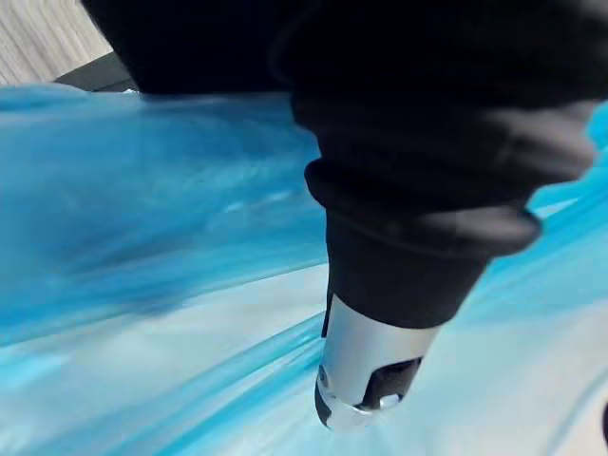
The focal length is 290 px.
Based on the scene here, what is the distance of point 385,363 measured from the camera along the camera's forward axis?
176 millimetres

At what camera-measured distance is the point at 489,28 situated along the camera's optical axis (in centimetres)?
7.3

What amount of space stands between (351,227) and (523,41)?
83mm

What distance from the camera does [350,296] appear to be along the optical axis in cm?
11.8

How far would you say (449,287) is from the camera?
0.097 m

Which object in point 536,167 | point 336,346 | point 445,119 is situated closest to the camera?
point 445,119

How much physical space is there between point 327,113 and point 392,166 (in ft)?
0.099

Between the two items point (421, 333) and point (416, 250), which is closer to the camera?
point (416, 250)

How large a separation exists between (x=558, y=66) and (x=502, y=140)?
2.8cm

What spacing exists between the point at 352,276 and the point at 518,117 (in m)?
0.085

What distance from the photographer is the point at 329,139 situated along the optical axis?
96 millimetres

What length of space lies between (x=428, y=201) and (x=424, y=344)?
0.340 ft

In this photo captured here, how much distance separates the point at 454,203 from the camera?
0.080 m

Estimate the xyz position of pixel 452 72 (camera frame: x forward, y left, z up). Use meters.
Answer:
(0.077, -0.038, 0.044)

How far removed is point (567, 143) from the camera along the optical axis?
0.373ft

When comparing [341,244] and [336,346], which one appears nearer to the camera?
[341,244]

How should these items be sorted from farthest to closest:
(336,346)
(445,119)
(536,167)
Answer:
1. (336,346)
2. (536,167)
3. (445,119)

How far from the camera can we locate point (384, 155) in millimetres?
106

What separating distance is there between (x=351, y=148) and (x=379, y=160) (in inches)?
0.64

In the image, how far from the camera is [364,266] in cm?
10.0

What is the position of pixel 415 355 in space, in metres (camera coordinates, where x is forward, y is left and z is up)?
(0.172, -0.062, -0.071)

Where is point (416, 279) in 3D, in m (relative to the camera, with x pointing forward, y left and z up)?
(0.095, -0.035, -0.014)

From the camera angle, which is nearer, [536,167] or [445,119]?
[445,119]
